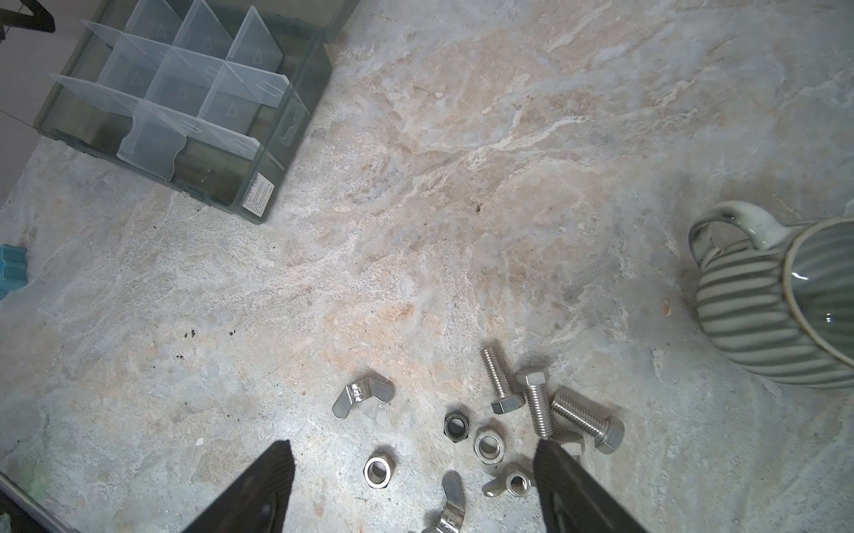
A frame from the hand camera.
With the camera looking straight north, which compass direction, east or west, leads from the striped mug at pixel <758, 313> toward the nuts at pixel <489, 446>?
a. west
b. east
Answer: a
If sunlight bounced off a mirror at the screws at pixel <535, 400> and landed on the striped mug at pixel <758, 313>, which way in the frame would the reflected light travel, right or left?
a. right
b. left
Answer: a
